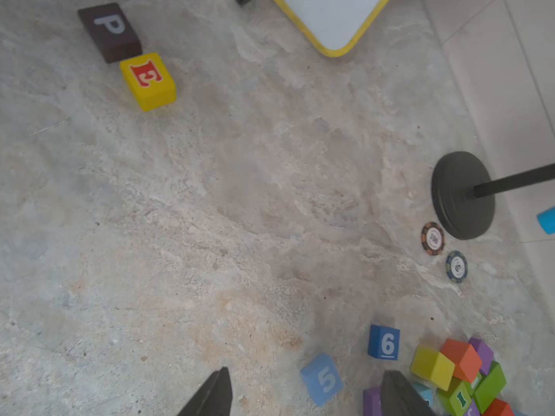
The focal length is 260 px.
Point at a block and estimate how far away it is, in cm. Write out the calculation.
Location: (110, 32)
Endpoints: (93, 42), (128, 21)
Size in pixels = sqrt((128 - 93)^2 + (42 - 21)^2) = 41 px
Real size: about 3.1 cm
Distance = focal length * real size / size in pixels = 260 * 3.1 / 41 = 19.7 cm
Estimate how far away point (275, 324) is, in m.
0.251
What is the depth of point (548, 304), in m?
0.451
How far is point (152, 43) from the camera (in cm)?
23.6
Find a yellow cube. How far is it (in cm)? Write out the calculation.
Location: (147, 77)
Endpoints: (131, 90), (167, 70)
Size in pixels = sqrt((167 - 131)^2 + (90 - 70)^2) = 41 px
Real size: about 3.2 cm
Distance = focal length * real size / size in pixels = 260 * 3.2 / 41 = 20.3 cm
